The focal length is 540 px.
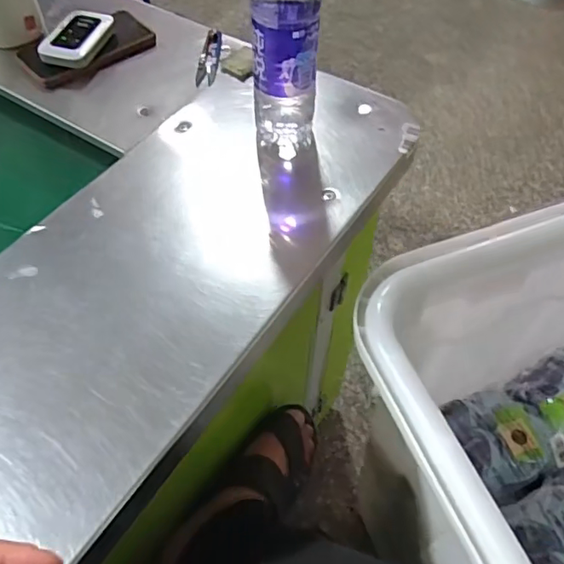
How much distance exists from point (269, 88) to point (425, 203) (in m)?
1.052

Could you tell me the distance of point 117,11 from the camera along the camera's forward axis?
2.303 ft

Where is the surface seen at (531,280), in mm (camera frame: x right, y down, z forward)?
(297, -2, 647)

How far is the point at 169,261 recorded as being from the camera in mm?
485

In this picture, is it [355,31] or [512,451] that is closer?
[512,451]

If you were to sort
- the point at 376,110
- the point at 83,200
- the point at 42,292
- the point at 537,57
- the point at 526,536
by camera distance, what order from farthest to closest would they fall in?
the point at 537,57, the point at 526,536, the point at 376,110, the point at 83,200, the point at 42,292

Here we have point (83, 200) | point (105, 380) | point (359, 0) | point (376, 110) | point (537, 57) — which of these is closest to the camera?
point (105, 380)

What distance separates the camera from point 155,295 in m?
0.463

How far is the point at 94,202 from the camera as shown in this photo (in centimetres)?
52.8

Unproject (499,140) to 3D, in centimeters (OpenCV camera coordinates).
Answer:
(66.3, -43.2, 165.0)

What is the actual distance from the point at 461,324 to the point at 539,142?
1.248m

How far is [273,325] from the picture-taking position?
448mm

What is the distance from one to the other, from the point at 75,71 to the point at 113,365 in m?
0.403

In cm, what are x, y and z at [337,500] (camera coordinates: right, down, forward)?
(10.8, 42.4, 105.1)

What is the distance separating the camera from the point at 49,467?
374 millimetres

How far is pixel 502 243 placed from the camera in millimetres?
577

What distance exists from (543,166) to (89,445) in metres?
1.562

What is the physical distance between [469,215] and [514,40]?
2.937 feet

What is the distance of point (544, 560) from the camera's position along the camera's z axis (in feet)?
2.251

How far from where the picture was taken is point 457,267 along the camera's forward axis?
22.41 inches

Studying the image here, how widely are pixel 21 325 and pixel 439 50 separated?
6.175 feet

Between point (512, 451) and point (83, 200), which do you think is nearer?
point (83, 200)

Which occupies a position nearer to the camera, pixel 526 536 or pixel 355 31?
pixel 526 536
